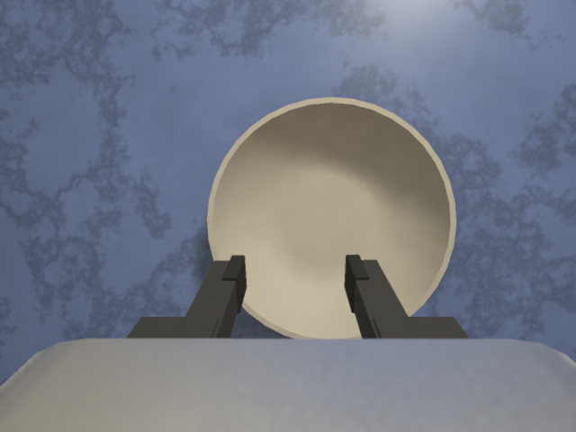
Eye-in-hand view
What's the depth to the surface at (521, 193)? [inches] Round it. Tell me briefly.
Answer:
8 in or so.
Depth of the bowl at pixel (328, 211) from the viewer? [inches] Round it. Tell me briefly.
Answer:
I'd say 8 in.
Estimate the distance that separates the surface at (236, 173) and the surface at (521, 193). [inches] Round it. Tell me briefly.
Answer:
About 7 in.
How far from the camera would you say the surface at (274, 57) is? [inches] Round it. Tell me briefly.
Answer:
The surface at (274, 57) sits about 8 in away.
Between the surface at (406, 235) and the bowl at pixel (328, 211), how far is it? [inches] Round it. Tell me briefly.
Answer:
That's roughly 2 in.
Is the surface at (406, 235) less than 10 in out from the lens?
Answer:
Yes.
